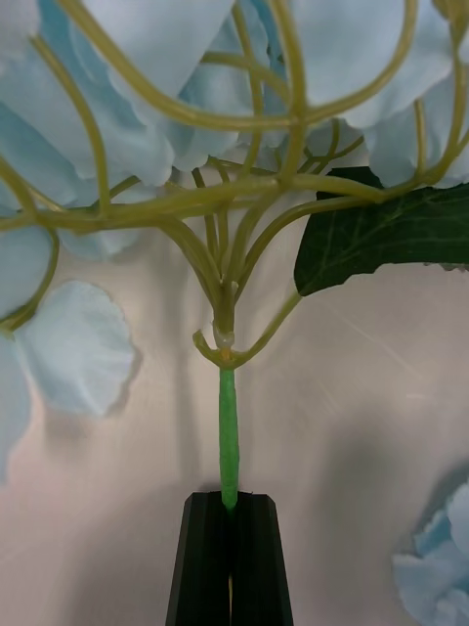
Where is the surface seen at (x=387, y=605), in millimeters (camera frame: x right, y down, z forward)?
(50, 94, 122)

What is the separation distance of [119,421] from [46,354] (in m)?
0.026

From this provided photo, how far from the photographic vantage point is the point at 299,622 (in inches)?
4.61

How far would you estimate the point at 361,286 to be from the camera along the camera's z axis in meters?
0.110

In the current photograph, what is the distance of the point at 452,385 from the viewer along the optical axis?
0.388ft

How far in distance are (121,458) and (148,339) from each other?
0.033 m

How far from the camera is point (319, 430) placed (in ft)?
0.368

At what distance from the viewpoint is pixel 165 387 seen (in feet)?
0.340

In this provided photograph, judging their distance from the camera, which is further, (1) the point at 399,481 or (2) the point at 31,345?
(1) the point at 399,481

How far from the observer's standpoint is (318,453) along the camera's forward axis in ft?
0.370

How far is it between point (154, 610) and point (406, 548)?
8.0 cm

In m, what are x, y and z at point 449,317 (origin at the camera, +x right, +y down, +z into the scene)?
(0.066, 0.001, 0.116)

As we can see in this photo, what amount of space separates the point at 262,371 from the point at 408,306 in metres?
0.048

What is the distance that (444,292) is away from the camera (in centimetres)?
11.5

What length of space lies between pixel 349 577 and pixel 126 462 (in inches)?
3.12

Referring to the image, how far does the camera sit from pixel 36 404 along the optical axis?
0.099 metres

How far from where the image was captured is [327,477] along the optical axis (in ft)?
0.375

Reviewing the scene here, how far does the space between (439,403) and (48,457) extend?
0.114 metres

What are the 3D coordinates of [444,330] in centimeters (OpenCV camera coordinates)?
(6.4, 0.5, 11.6)
